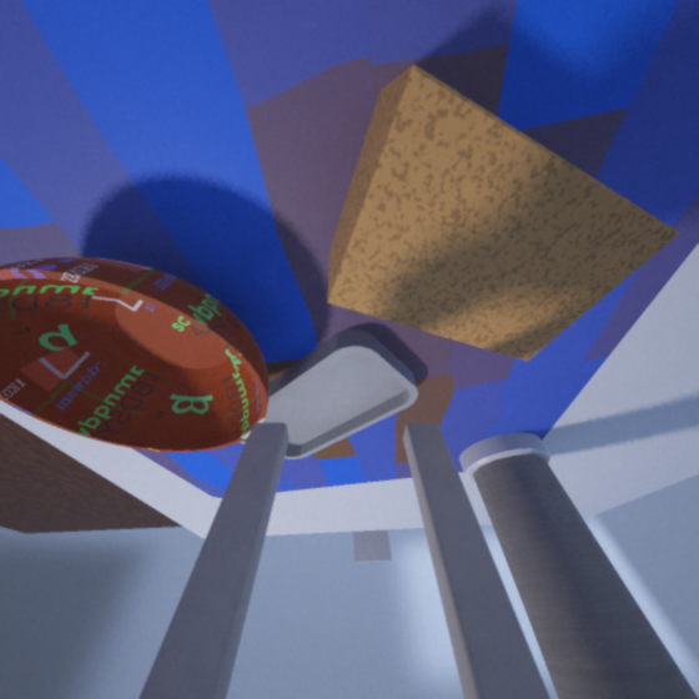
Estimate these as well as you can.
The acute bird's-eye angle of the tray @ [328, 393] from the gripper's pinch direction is 42°.
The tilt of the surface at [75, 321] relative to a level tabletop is 47°.
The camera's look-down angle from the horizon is 48°.
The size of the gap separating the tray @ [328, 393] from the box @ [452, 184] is 4.1 centimeters.
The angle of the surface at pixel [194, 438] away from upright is 8°.
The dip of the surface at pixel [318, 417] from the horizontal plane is 0°.
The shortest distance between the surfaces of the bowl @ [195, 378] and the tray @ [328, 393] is 1.6 centimeters.
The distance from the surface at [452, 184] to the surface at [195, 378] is 17.8 centimeters.
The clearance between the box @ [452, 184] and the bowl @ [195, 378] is 4.3 centimeters.
